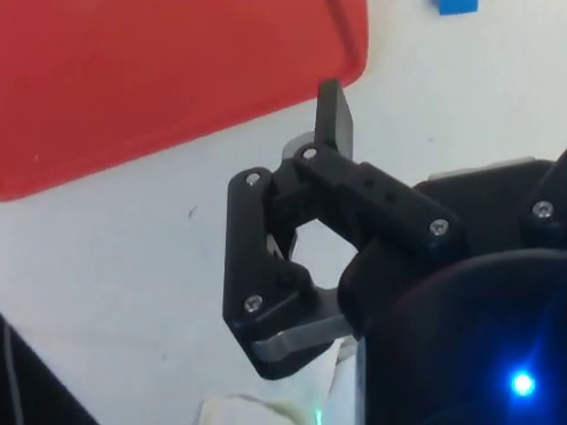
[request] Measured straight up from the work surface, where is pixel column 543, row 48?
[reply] approx. 0.0 cm
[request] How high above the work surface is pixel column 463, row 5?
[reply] approx. 2.7 cm
